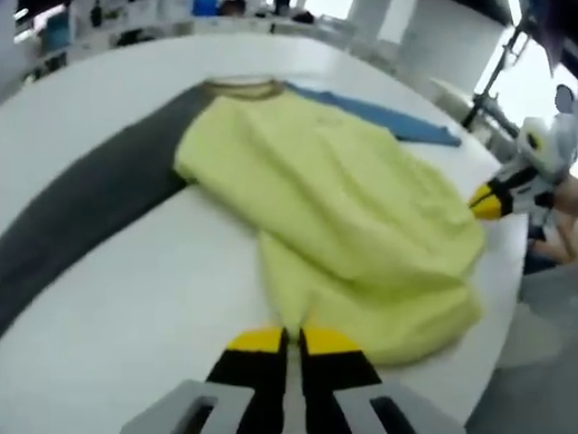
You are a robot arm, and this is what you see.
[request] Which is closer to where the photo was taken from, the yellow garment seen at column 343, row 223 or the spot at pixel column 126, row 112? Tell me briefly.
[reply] Closer: the yellow garment seen at column 343, row 223
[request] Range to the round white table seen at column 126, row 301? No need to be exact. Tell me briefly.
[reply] Somewhere near 0.12 m.
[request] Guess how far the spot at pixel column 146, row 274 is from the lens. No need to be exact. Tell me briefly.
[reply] Approximately 0.13 m.
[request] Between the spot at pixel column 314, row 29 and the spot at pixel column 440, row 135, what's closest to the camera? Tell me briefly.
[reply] the spot at pixel column 440, row 135
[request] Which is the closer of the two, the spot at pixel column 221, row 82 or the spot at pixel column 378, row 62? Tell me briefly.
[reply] The closer one is the spot at pixel column 221, row 82.
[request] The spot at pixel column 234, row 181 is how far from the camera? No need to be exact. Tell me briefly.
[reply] It's roughly 0.19 m from the lens.
